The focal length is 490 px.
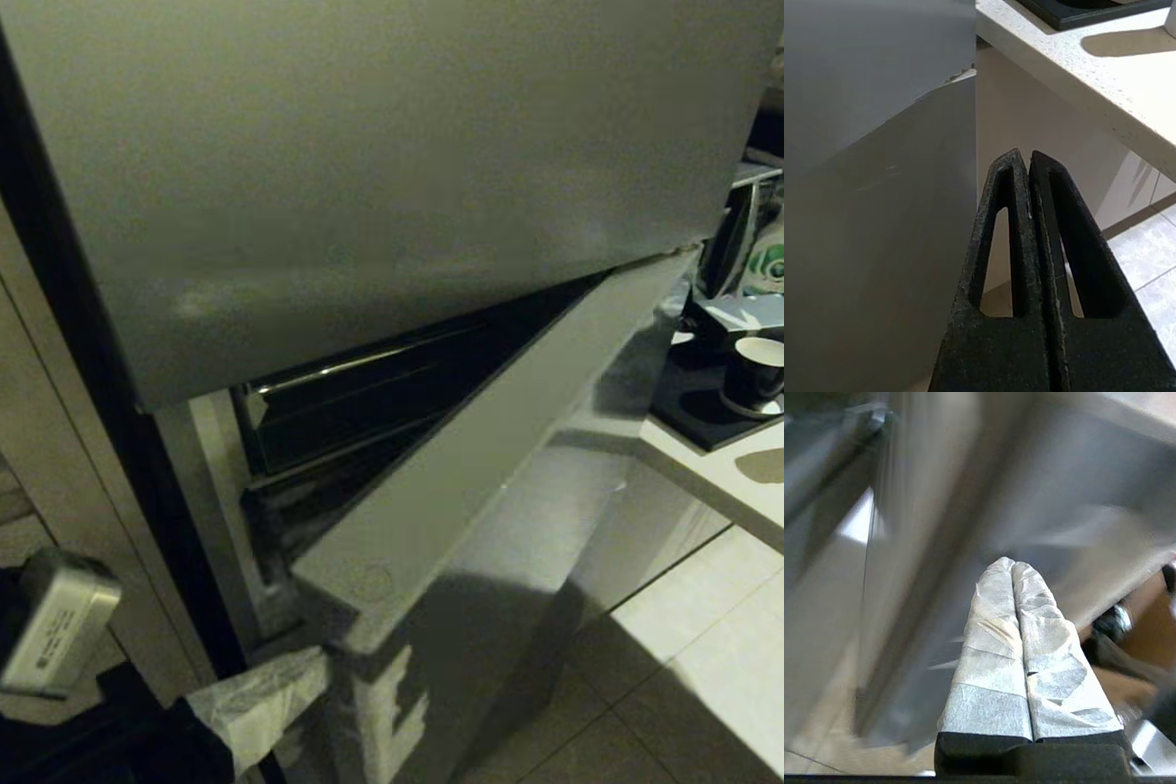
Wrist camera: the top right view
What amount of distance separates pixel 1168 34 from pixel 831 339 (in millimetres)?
756

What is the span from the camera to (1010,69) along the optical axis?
85.6cm

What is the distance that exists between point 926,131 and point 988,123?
19.5 cm

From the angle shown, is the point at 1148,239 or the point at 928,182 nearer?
the point at 928,182

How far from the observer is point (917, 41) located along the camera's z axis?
62.9 cm

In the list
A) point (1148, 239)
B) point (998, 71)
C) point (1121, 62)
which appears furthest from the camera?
point (1148, 239)

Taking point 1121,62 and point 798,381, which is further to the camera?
point 798,381

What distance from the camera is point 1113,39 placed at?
2.171 feet

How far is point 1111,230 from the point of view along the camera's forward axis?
61.91 inches

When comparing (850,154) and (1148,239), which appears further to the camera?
(1148,239)

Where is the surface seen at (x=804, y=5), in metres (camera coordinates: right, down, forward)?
(-0.188, -0.205, 0.525)

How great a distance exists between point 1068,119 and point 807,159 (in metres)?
0.573

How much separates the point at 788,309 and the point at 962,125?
0.406 metres

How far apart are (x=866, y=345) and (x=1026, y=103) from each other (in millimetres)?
564

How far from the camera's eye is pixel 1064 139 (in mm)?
1063

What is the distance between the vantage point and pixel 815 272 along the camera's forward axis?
780mm

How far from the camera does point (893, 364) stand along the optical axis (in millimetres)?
1083

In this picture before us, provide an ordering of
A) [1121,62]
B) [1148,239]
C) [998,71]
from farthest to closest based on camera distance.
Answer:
[1148,239]
[998,71]
[1121,62]

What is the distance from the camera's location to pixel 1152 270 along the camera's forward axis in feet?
4.807

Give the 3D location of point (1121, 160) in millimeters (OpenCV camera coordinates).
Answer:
(364, -93, 1258)

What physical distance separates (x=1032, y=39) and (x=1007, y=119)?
26.6 cm

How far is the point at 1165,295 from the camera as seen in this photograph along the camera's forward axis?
4.597 feet

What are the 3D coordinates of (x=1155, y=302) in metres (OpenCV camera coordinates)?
(0.491, 0.296, 1.376)
